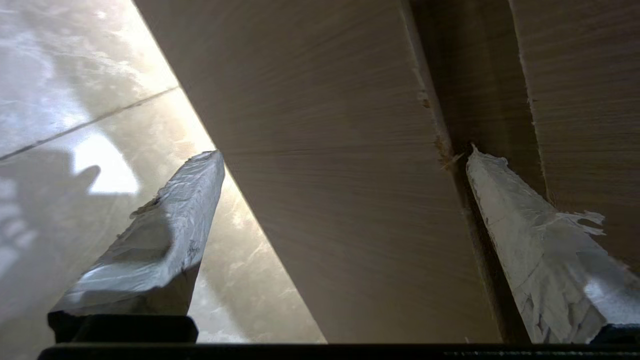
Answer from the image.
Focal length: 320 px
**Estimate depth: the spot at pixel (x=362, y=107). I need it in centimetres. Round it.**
Approximately 14 centimetres.

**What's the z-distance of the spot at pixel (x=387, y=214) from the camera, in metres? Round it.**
Approximately 0.17 metres.

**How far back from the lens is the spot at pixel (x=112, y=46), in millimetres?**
Approximately 443 millimetres.

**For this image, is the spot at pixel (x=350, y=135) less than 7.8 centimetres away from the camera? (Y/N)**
N.

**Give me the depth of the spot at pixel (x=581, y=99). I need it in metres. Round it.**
Approximately 0.09 metres.

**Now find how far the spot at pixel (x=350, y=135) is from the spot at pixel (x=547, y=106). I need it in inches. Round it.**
Approximately 3 inches.

